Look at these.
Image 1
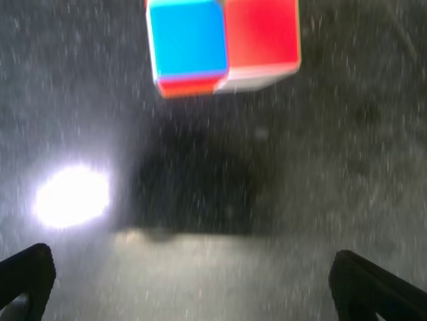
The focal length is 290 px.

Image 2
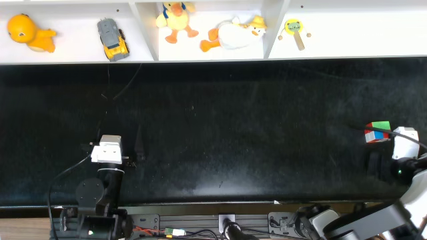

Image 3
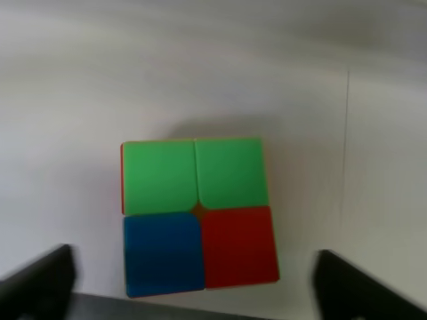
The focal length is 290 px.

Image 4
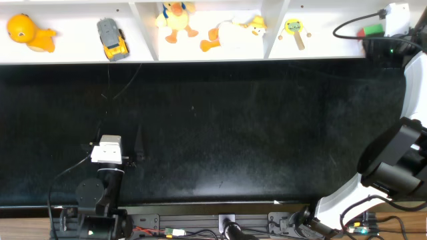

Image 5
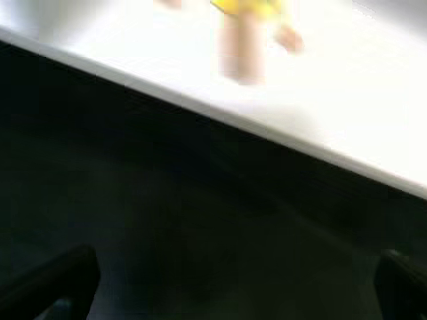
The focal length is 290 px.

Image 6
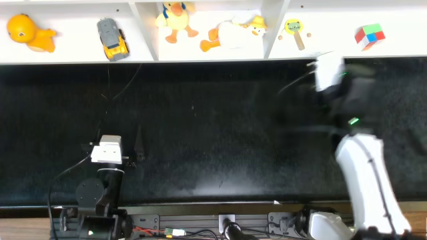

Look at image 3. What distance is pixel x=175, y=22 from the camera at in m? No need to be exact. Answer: 0.16 metres
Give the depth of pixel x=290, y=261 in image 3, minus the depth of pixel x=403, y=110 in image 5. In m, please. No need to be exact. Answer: -0.04 metres
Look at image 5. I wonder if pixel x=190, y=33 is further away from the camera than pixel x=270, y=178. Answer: no
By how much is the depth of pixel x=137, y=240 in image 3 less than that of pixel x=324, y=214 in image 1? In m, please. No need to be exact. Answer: 0.07 metres
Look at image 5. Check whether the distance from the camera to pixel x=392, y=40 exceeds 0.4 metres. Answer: no
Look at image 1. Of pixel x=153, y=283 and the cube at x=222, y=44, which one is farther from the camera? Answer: pixel x=153, y=283
